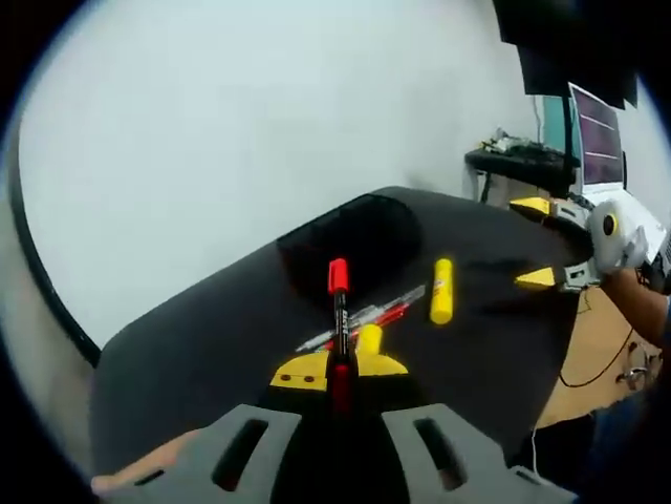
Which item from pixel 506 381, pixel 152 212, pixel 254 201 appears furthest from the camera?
pixel 254 201

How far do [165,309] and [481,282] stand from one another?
0.71 meters

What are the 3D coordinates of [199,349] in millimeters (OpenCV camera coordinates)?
(-249, 174, 312)

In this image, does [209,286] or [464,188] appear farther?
[464,188]

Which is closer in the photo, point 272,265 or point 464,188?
point 272,265

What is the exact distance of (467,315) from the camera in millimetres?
259

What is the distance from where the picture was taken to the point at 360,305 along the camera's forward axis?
1.091 feet

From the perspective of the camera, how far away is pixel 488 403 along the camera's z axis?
15.2 centimetres

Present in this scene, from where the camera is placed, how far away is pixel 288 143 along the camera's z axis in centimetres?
55.0

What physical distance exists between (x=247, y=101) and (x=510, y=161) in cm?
119.4

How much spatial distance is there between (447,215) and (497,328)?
33.8 centimetres

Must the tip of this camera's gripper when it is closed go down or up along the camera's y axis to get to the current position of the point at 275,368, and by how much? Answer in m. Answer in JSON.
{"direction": "down", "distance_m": 0.107}

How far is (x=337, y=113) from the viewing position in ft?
1.94

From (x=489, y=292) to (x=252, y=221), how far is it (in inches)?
22.39

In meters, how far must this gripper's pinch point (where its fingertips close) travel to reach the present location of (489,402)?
0.20

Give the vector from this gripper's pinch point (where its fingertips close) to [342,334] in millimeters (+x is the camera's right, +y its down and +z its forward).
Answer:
(4, -2, 0)

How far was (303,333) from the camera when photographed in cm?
30.9

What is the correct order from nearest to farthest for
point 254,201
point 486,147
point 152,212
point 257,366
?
1. point 257,366
2. point 152,212
3. point 254,201
4. point 486,147

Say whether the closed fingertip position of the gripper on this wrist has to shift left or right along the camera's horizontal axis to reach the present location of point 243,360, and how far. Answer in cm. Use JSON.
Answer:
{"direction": "left", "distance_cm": 14.0}

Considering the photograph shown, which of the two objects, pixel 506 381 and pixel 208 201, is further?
pixel 208 201

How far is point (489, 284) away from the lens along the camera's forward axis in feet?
0.95

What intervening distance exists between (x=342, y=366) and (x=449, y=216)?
49.3cm

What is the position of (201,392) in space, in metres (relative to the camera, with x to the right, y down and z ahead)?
(-0.205, 0.209, 0.234)

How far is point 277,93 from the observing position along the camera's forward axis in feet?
1.55

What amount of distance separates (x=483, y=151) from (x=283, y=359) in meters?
1.42

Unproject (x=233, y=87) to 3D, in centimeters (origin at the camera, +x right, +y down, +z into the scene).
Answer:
(-27.0, -41.8, 40.3)

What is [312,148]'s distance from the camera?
1.949 feet
